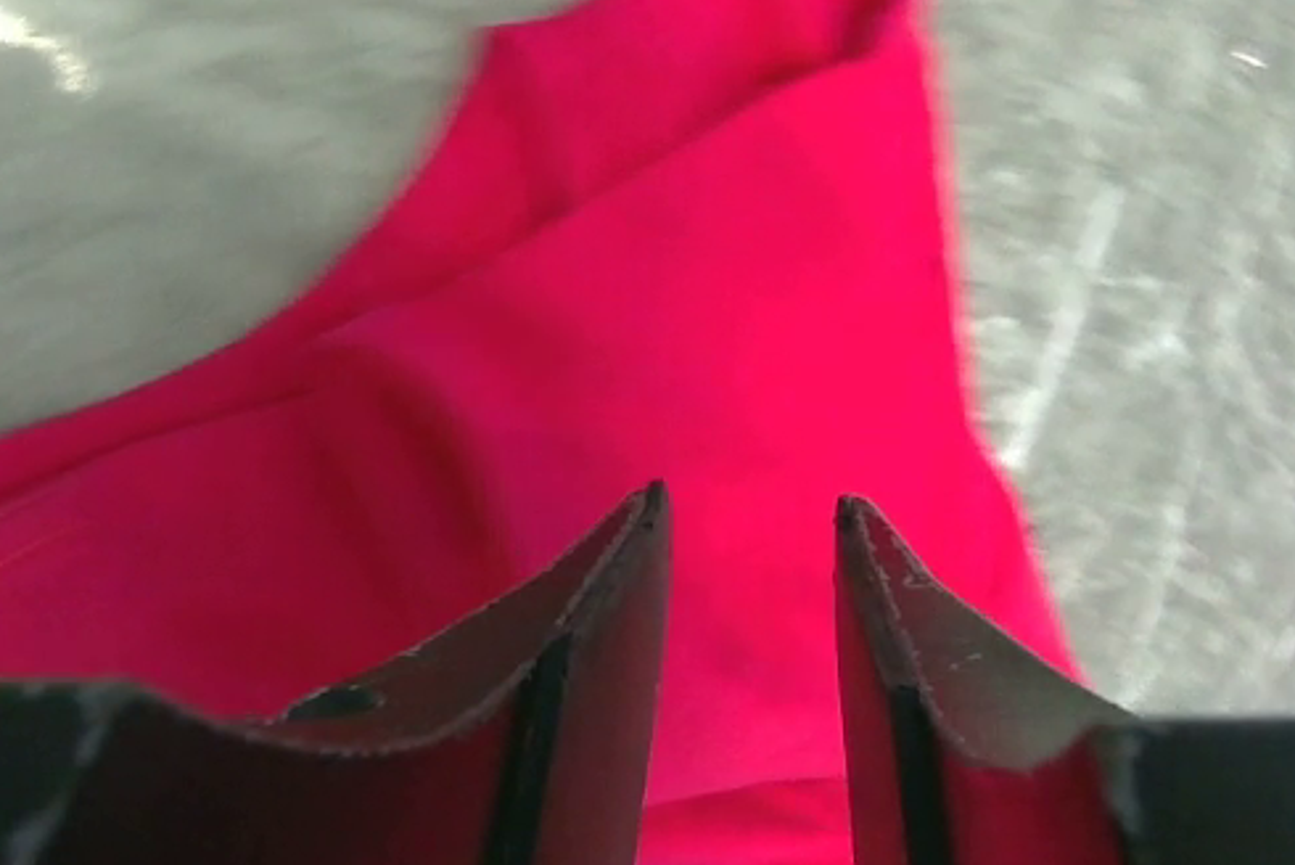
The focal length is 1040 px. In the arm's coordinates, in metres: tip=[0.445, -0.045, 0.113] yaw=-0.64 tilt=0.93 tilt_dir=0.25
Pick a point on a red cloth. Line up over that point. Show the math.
Red cloth: at (656, 260)
Where the gripper would land: (499, 411)
Error right in the picture ≈ 0.041 m
Error up in the picture ≈ 0.029 m
Picture right, in the arm's axes = (cos(yaw), sin(yaw)) = (cos(-0.64), sin(-0.64)) = (0.802, -0.597)
Picture up, in the arm's axes = (-sin(yaw), cos(yaw)) = (0.597, 0.802)
Move = error right × picture right + error up × picture up = 0.041 × (0.802, -0.597) + 0.029 × (0.597, 0.802) = (0.050, -0.001) m
Goal = tip + move = (0.445, -0.045) + (0.050, -0.001) = (0.495, -0.046) m
Length of the move = √(0.050² + (-0.001)²) = 0.050 m
Already lined up (within 0.02 m)? 0.050 ≥ 0.02, so no
